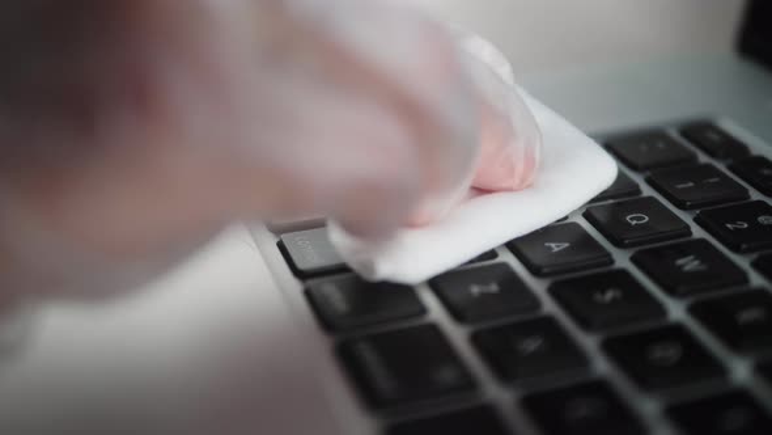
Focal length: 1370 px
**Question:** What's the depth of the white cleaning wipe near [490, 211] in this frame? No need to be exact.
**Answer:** 0.27 m.

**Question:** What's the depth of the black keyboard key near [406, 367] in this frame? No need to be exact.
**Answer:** 0.24 m.

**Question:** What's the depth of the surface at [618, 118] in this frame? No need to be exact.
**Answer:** 0.34 m.

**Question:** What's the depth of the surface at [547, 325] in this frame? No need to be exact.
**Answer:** 0.25 m.

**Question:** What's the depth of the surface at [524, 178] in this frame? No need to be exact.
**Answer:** 0.27 m.

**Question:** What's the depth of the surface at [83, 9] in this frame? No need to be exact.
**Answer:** 0.22 m.

